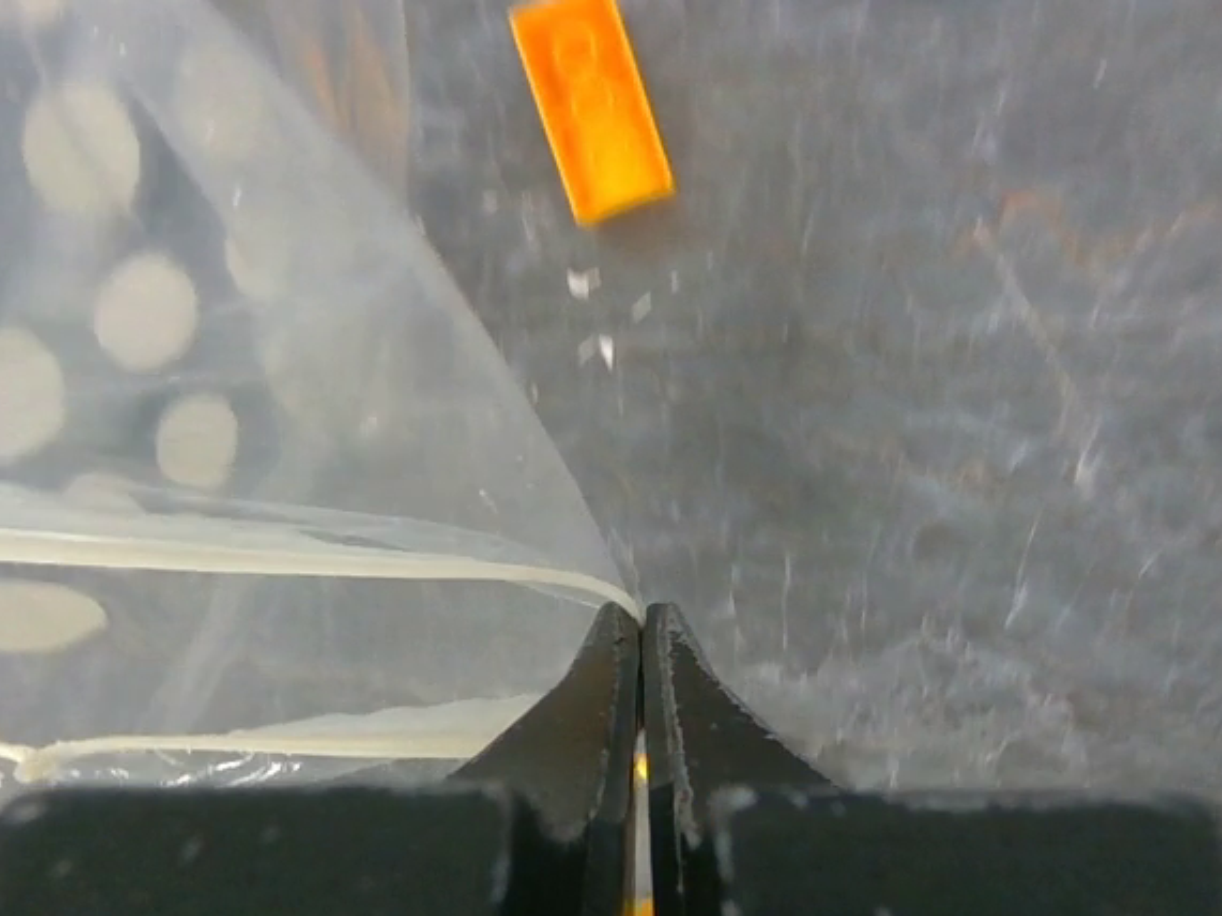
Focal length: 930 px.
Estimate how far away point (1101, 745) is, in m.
0.238
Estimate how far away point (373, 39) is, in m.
0.333
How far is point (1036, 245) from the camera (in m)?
0.264
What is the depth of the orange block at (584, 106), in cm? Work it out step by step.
Real size ≈ 3.4 cm
Opposite edges: (539, 121), (645, 87)
Size in pixels = √((645 − 539)² + (121 − 87)²) = 111 px
Distance = focal length × real size / size in pixels = 930 × 3.4 / 111 = 28.5 cm
